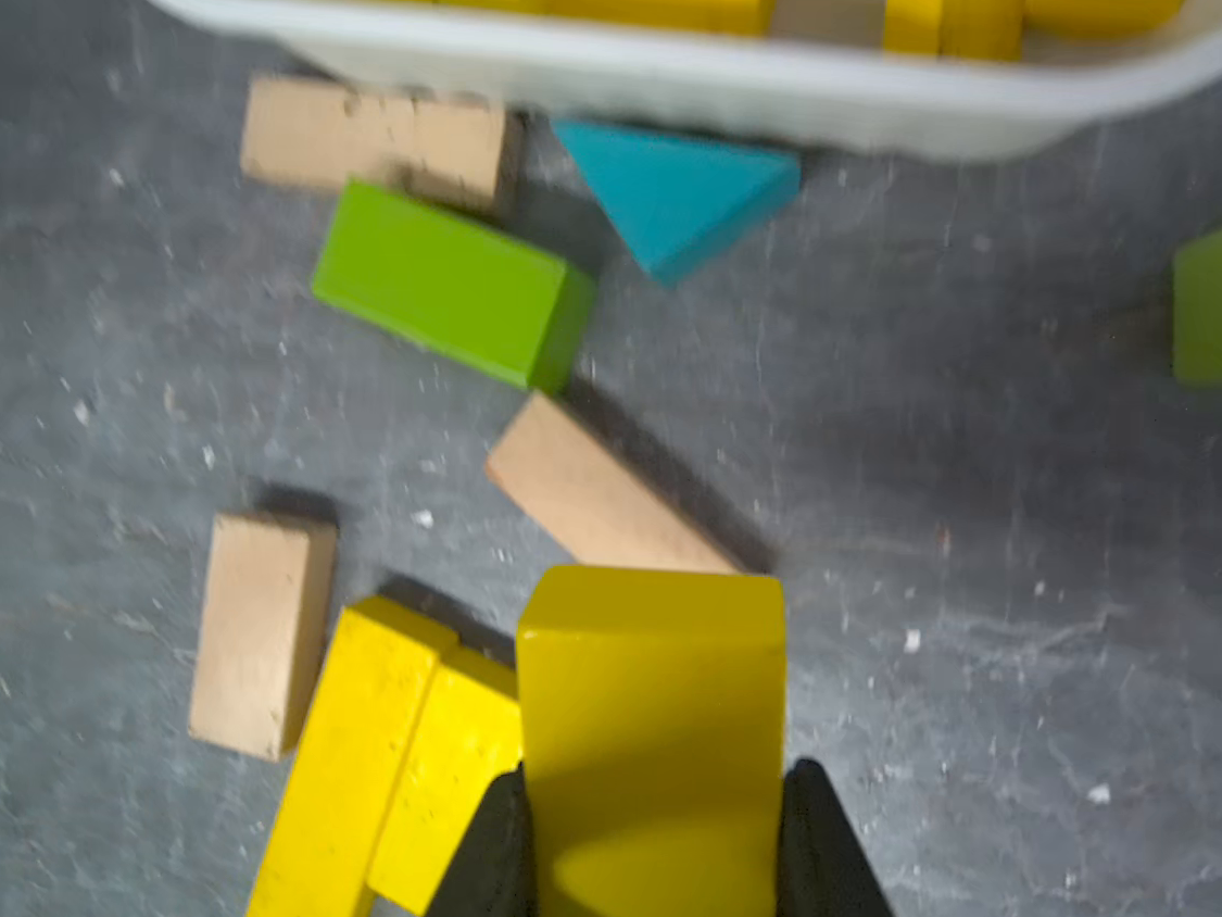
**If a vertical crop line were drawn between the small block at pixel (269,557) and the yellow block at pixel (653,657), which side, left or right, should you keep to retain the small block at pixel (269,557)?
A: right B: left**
B

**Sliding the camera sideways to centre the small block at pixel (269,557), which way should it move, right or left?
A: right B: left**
B

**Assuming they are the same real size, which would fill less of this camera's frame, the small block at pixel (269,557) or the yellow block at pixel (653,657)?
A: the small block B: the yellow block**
A

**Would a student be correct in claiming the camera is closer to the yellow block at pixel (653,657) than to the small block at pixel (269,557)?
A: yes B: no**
A

